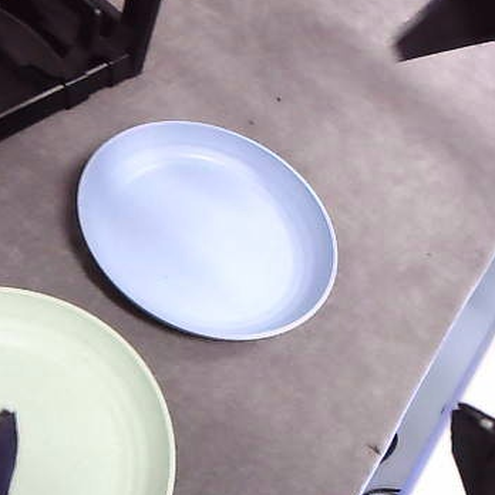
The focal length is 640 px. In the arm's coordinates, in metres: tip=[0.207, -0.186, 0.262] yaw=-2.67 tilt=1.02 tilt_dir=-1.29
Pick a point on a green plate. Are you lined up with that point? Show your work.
Green plate: pixel (76, 440)
Where the gripper would land if lowered straight down: below the image
Gap right in the image ~ -0.022 m
Gap up in the image ~ 0.099 m
Image right, in the arm's axes = (cos(yaw), sin(yaw)) = (cos(-2.67), sin(-2.67)) = (-0.891, -0.454)
Image up, in the arm's axes = (-sin(yaw), cos(yaw)) = (0.454, -0.891)
Move = gap right * image right + gap up * image up = -0.022 * (-0.891, -0.454) + 0.099 * (0.454, -0.891) = (0.065, -0.078) m
Goal = tip + move = (0.207, -0.186) + (0.065, -0.078) = (0.272, -0.264) m
Length of the move = sqrt(0.065**2 + (-0.078)**2) = 0.102 m
Lined up (within 0.02 m)? 0.102 >= 0.02, so no
